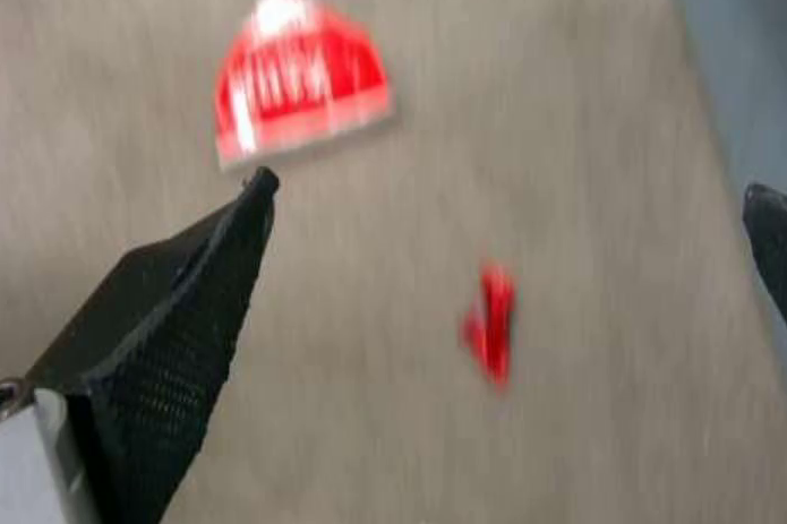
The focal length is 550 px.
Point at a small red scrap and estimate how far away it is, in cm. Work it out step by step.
Position in the image: (492, 323)
Endpoints: (462, 323), (511, 327)
Span in pixels = sqrt((511 - 462)^2 + (327 - 323)^2) = 49 px
Real span ≈ 3.6 cm
Depth = focal length * real span / span in pixels = 550 * 3.6 / 49 = 40.4 cm
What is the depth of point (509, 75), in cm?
58.6
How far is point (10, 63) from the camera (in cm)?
54.4
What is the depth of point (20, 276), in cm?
40.7
